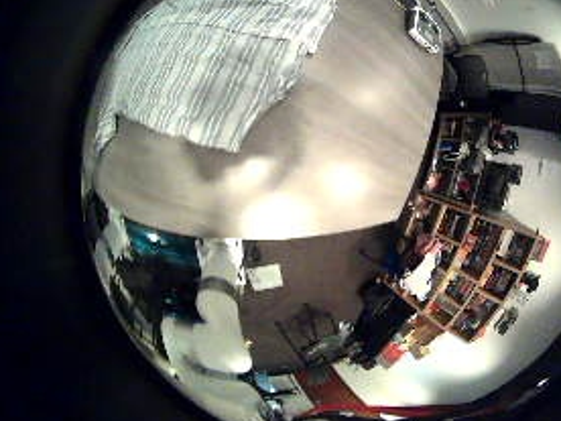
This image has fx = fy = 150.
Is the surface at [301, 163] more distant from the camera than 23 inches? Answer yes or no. No
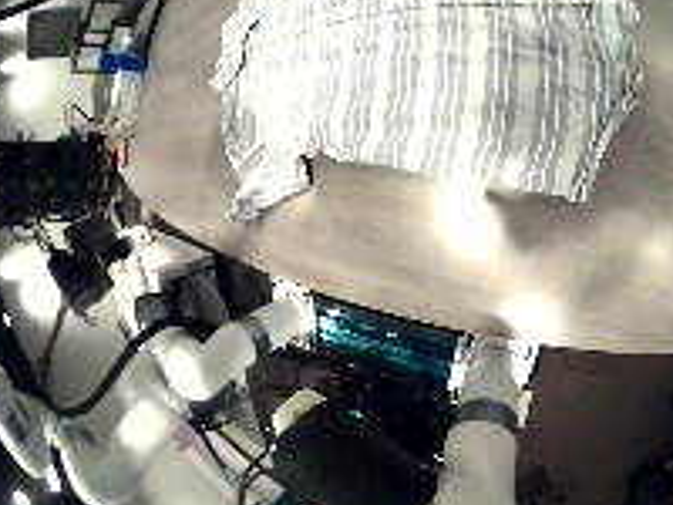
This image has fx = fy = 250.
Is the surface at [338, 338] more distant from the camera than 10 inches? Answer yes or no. Yes
